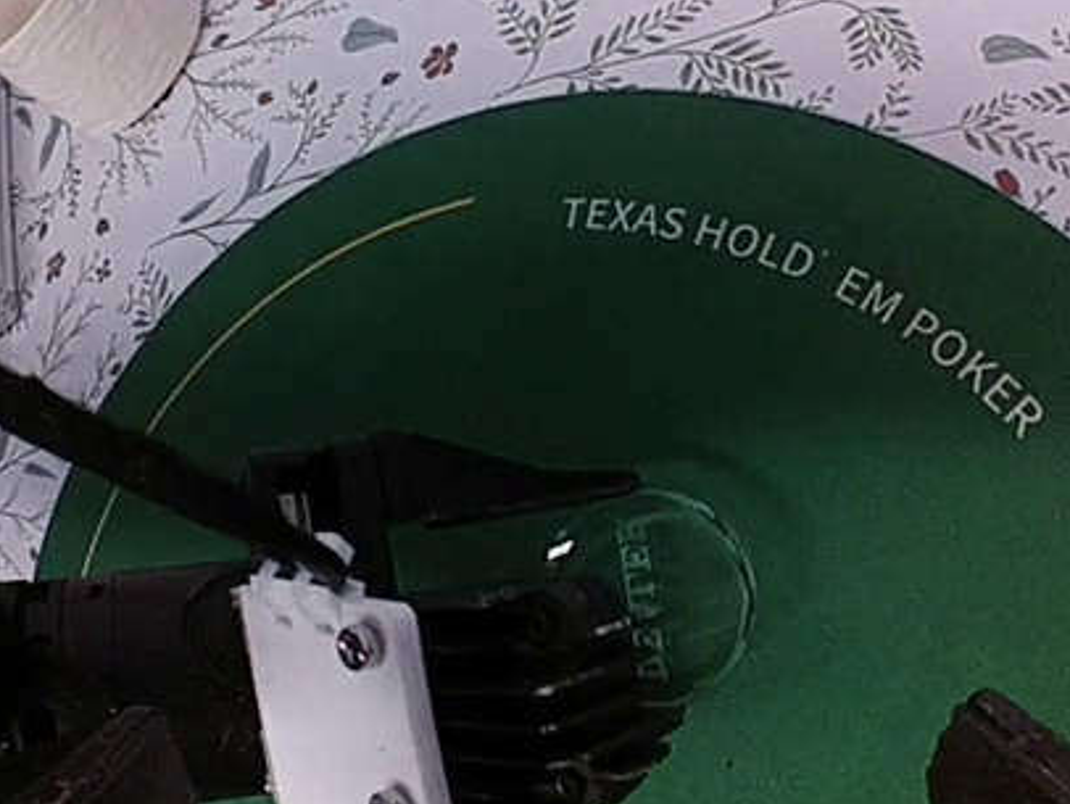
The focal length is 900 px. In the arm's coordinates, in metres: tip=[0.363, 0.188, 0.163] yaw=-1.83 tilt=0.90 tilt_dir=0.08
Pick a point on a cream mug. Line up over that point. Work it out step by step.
Cream mug: at (85, 19)
Going straight down, the gripper lands at: (613, 748)
Error right in the picture ≈ -0.266 m
Error up in the picture ≈ 0.279 m
Picture right, in the arm's axes = (cos(yaw), sin(yaw)) = (cos(-1.83), sin(-1.83)) = (-0.256, -0.967)
Picture up, in the arm's axes = (-sin(yaw), cos(yaw)) = (0.967, -0.256)
Move = error right × picture right + error up × picture up = -0.266 × (-0.256, -0.967) + 0.279 × (0.967, -0.256) = (0.338, 0.186) m
Target = tip + move = (0.363, 0.188) + (0.338, 0.186) = (0.701, 0.374) m
Length of the move = √(0.338² + 0.186²) = 0.386 m
Lined up before moving (within 0.02 m)? 0.386 ≥ 0.02, so no
